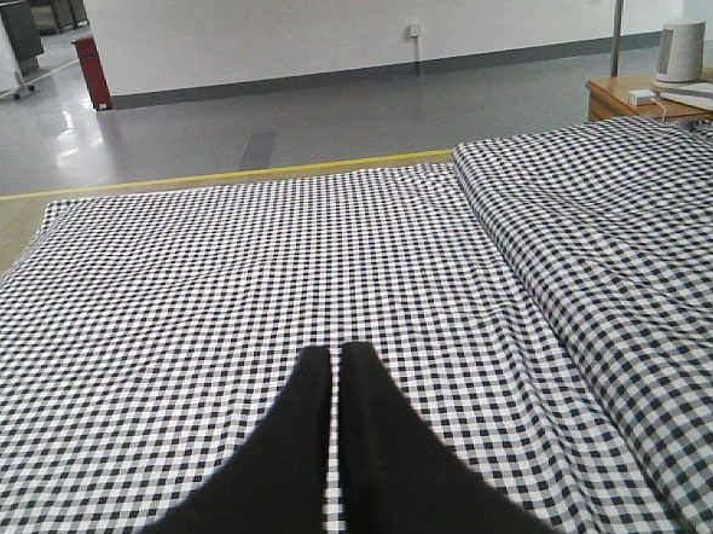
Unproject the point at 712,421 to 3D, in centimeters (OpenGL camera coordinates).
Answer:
(33.3, -14.4, -58.8)

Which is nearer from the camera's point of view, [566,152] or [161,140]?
[566,152]

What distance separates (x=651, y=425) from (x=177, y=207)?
43.99 inches

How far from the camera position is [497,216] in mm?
1090

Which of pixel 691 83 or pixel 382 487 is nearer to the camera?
pixel 382 487

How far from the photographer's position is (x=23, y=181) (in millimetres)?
3326

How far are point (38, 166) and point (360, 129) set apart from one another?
1960 mm

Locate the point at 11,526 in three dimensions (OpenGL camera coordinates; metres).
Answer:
(-0.377, -0.282, -0.661)

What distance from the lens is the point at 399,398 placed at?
0.310ft

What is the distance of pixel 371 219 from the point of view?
1.24 meters

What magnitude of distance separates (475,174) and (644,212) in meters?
0.36

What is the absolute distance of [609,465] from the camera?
0.66 metres

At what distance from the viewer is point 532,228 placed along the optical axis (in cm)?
99.0

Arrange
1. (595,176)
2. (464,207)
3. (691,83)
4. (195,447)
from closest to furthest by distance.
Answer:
(195,447) < (595,176) < (464,207) < (691,83)

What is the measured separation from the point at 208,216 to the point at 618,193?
0.84 metres

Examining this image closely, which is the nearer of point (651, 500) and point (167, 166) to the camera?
point (651, 500)

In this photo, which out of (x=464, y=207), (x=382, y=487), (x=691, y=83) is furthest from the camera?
(x=691, y=83)

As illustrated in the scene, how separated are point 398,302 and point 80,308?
1.836 ft

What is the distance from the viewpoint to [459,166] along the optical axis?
1.34m

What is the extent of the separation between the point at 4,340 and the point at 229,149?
2.54 meters

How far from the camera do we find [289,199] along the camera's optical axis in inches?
54.29

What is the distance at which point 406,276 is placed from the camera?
3.363 ft

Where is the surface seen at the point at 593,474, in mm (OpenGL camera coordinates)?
(245, -214, -649)
